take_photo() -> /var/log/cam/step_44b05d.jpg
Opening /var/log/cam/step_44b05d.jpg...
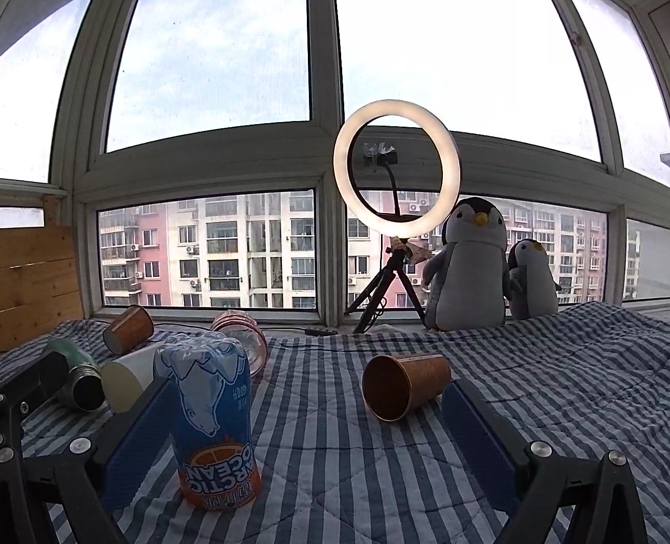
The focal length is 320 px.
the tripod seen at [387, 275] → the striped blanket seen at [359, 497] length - 0.46 m
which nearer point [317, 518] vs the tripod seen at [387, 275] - point [317, 518]
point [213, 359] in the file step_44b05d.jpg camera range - 0.18 m
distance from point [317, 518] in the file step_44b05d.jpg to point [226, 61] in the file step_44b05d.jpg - 0.92 m
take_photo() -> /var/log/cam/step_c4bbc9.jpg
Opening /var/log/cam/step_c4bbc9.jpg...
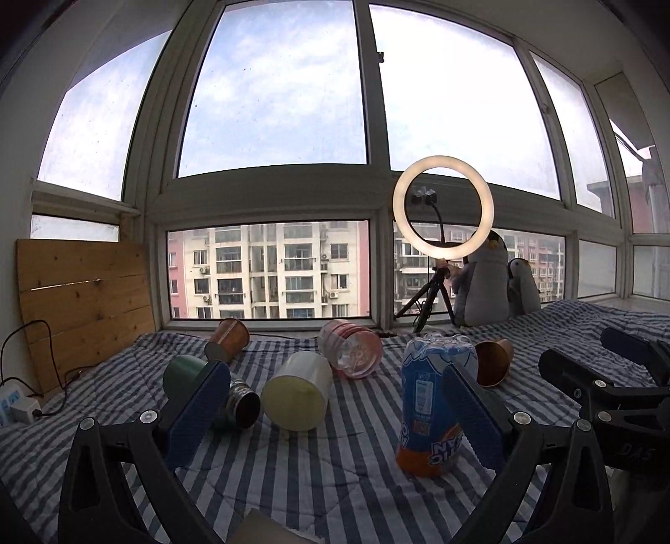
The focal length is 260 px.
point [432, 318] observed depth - 0.76 m
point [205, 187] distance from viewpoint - 0.65 m
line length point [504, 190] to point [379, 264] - 0.54 m
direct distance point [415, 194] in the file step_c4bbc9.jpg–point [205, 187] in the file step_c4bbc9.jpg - 0.60 m
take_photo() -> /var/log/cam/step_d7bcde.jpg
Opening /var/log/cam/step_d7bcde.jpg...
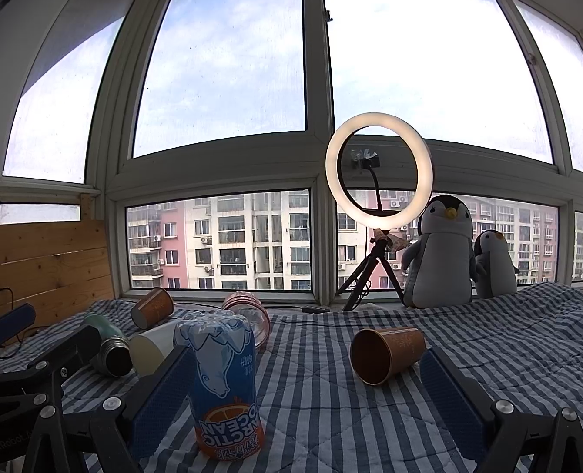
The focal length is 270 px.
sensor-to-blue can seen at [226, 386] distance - 0.17 m
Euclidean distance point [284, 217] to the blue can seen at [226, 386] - 0.62 m
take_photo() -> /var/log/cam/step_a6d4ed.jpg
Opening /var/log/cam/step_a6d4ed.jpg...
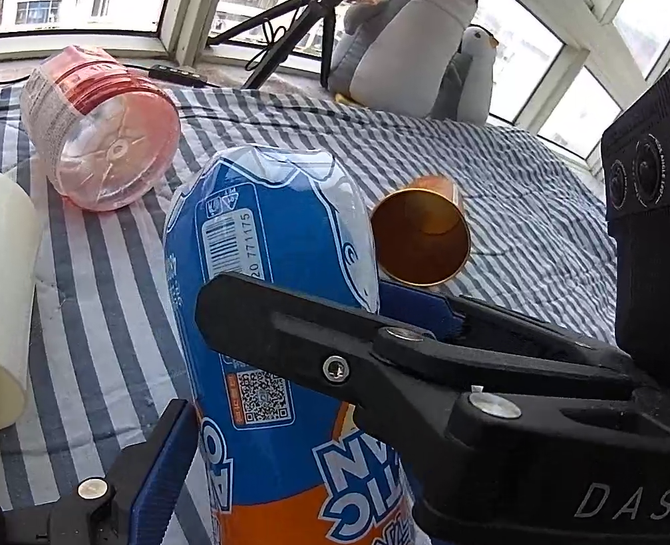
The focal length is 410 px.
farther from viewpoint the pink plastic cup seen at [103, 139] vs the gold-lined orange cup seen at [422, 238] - the gold-lined orange cup
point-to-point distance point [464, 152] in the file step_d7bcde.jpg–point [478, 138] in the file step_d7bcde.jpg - 0.12 m
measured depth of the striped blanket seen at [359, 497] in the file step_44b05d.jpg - 0.20 m
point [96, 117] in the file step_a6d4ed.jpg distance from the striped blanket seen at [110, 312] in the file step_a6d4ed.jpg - 0.10 m
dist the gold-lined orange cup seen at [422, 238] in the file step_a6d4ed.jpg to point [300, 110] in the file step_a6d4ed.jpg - 0.23 m
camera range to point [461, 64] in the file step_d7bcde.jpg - 0.66 m
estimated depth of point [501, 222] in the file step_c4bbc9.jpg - 0.74 m
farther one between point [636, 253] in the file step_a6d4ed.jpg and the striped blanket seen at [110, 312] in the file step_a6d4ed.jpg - the striped blanket seen at [110, 312] in the file step_a6d4ed.jpg
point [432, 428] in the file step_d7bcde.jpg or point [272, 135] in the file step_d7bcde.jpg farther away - point [272, 135] in the file step_d7bcde.jpg
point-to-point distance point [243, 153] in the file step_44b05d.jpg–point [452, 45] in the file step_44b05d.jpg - 0.66 m
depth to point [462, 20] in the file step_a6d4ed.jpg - 0.53 m
